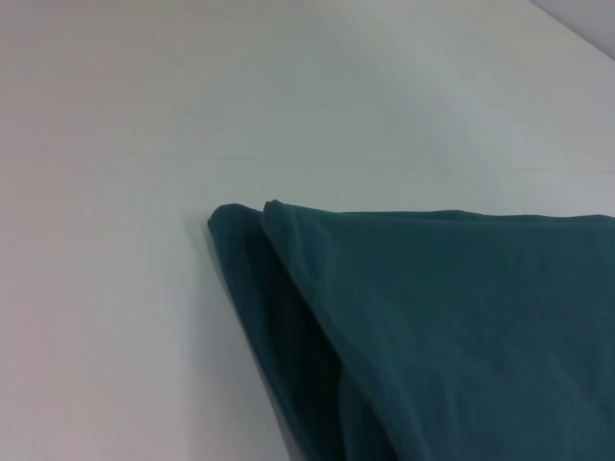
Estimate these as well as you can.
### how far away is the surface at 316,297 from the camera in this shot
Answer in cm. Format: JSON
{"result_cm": 28.3}

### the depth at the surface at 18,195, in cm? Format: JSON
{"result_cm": 28.7}

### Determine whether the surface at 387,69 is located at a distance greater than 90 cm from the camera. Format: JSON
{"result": false}

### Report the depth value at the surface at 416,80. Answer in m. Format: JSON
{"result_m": 0.579}

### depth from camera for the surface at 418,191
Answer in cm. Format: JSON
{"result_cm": 41.4}

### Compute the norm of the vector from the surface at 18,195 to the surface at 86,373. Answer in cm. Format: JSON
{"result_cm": 10.8}

